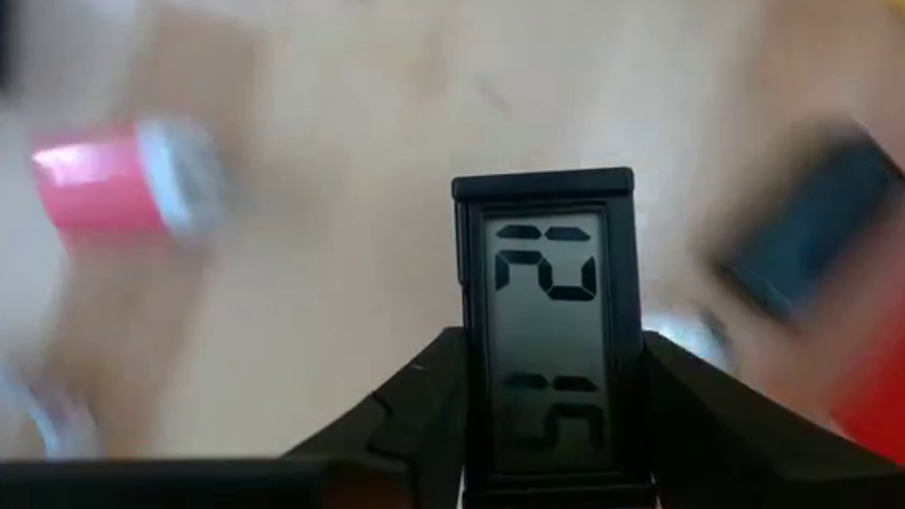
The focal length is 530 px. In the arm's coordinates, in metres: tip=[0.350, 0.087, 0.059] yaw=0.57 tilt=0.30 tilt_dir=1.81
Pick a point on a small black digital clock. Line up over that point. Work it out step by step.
Small black digital clock: pixel (550, 334)
Where the gripper would land: (554, 351)
Gap right in the picture ≈ -0.004 m
Gap up in the picture ≈ 0.006 m
Picture right, in the arm's axes = (cos(yaw), sin(yaw)) = (cos(0.57), sin(0.57)) = (0.842, 0.540)
Picture up, in the arm's axes = (-sin(yaw), cos(yaw)) = (-0.540, 0.842)
Move = gap right · picture right + gap up · picture up = -0.004 · (0.842, 0.540) + 0.006 · (-0.540, 0.842) = (-0.007, 0.003) m
Target = tip + move = (0.350, 0.087) + (-0.007, 0.003) = (0.343, 0.090) m
Distance to move = √((-0.007)² + 0.003²) = 0.008 m
Lined up before moving (within 0.02 m)? 0.008 < 0.02, so yes
